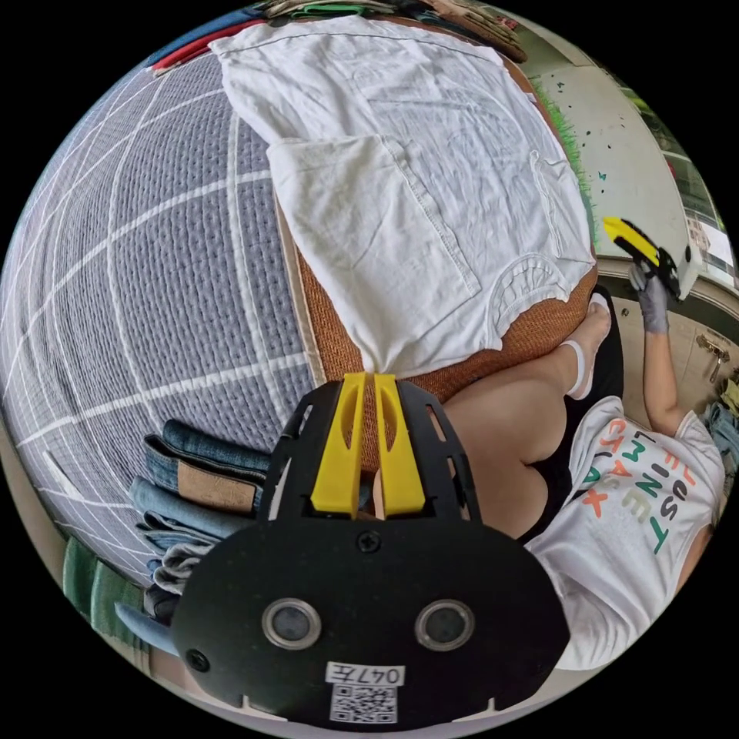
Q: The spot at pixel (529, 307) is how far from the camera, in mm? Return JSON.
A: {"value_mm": 391}
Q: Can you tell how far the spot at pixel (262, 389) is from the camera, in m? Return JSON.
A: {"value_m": 0.297}
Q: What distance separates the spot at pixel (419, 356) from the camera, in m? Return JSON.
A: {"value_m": 0.356}
